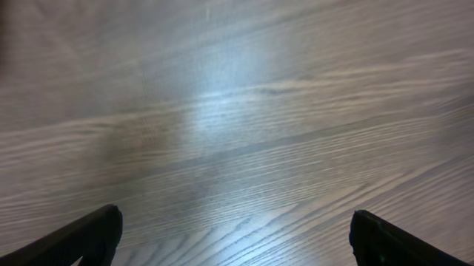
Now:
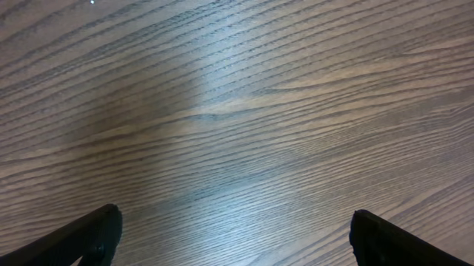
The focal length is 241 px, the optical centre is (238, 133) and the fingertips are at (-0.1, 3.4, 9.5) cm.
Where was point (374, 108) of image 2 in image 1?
[379, 95]
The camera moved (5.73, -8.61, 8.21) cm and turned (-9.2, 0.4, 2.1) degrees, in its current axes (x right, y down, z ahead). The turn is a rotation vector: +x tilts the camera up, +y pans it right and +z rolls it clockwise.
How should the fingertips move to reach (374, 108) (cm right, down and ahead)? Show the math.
Same point in image 1: (379, 95)
Lens distortion: small
With the camera's turn undone = (379, 95) rotated by (9.2, -0.4, -2.1) degrees = (380, 49)
Parallax in y = 49 - 108 = -59 px
Pixels from centre = 49 - 133 = -84 px
Depth = (focal length * move down - pixels from centre * move ahead) / parallax = (241 * (-8.61) - (-84) * 8.21) / (-59) = (-2075.01 - (-689.64)) / (-59) = -1385.37 / (-59) = 23.5 cm
Right of the camera: about 13.4 cm
Down from the camera: about -2.5 cm
From the fingertips = (right, down, depth) - fingertips = (13.4, -2.5, 23.5) - (-0.1, 3.4, 9.5) = (13.5, -5.9, 14.0) cm
Would the fingertips close on that exact spot? no
